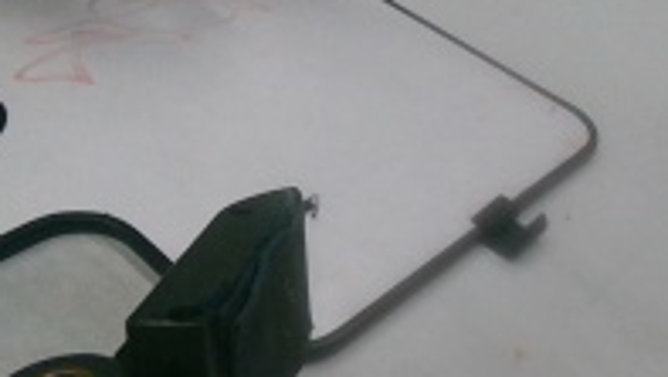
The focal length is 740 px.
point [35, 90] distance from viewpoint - 259 millimetres
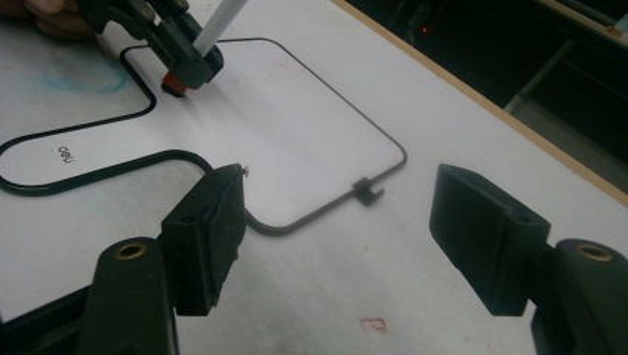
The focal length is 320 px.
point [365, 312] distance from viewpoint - 169 millimetres
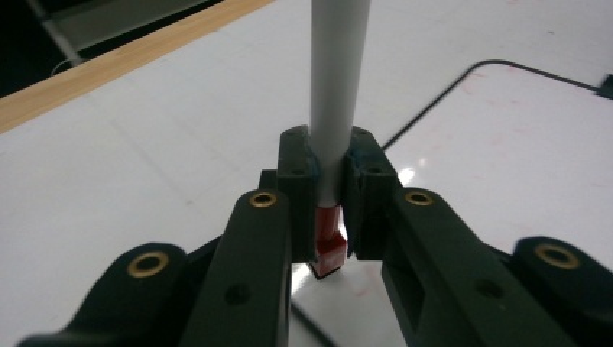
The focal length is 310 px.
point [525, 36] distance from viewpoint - 231 millimetres
